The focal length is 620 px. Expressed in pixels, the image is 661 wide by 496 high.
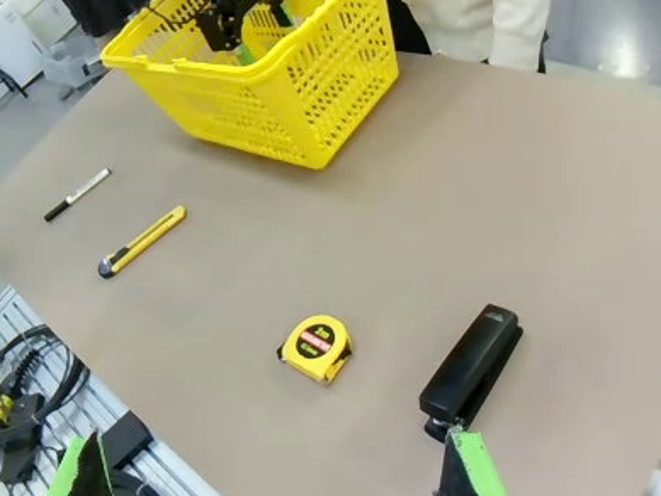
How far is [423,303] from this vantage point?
22.90 inches

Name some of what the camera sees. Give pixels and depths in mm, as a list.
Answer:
- table [571, 226]: 568 mm

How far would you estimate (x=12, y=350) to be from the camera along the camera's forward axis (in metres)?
0.99

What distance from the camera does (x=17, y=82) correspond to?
4039 millimetres

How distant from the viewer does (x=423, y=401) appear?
0.47 metres

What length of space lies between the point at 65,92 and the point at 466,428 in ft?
12.40

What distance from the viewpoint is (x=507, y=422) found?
0.48 m

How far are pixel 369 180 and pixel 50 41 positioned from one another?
4.26m

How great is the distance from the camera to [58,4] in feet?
13.27

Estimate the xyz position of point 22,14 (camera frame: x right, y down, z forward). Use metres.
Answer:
(-2.211, -1.732, 3.899)

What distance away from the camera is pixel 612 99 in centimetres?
64.1

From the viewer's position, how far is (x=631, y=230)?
21.21 inches

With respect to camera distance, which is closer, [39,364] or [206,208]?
[206,208]

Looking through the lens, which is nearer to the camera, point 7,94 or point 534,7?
point 534,7

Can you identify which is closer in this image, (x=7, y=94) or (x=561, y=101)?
(x=561, y=101)

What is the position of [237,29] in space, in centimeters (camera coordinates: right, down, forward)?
(-11.5, -27.8, 74.6)

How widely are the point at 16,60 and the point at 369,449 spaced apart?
4.46 metres

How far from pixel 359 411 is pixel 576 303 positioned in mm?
216
